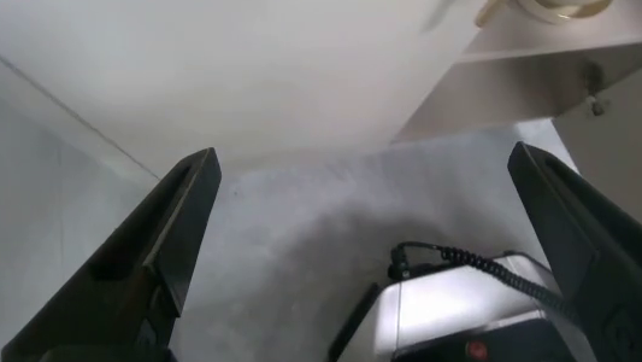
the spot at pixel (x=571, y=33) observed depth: 0.49 m
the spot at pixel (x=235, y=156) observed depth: 0.55 m
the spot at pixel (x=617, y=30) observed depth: 0.50 m
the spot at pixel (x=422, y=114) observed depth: 0.74 m
